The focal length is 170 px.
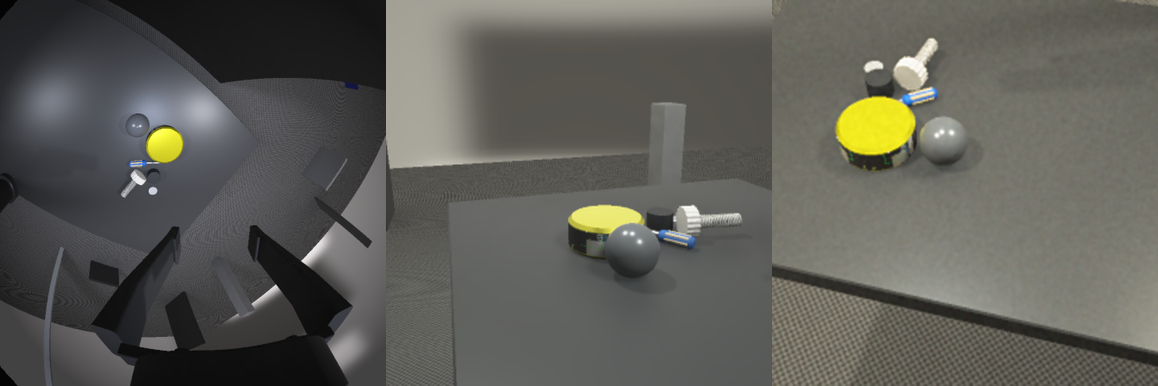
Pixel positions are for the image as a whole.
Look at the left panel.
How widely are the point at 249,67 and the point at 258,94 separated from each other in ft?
2.093

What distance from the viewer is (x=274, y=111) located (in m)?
1.278

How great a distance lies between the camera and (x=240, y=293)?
5.281 ft

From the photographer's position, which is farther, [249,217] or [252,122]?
[249,217]

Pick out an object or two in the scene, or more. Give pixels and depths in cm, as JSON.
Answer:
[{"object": "coin", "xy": [153, 191], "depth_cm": 44.3}, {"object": "ball", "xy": [138, 125], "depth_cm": 30.6}, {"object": "can", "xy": [164, 144], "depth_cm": 35.8}, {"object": "screwdriver", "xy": [141, 163], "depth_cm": 38.4}, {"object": "bolt", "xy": [136, 178], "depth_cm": 37.7}]

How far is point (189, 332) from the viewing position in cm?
182.7

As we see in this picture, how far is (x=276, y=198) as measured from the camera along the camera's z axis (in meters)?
1.862

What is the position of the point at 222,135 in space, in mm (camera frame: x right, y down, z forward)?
(75, -151, 421)

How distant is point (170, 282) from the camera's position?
2.084 metres

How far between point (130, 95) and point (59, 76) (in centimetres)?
18.8

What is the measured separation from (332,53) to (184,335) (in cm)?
298.1

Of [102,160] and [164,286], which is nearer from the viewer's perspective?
[102,160]

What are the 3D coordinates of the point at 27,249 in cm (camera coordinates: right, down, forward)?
(-188.1, 61.8, 119.0)

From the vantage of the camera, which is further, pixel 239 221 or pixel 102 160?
pixel 239 221

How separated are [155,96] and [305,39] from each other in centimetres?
46.6

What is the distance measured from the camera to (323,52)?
0.257 m

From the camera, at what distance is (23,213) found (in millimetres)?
1027

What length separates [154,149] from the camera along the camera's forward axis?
35.6 cm
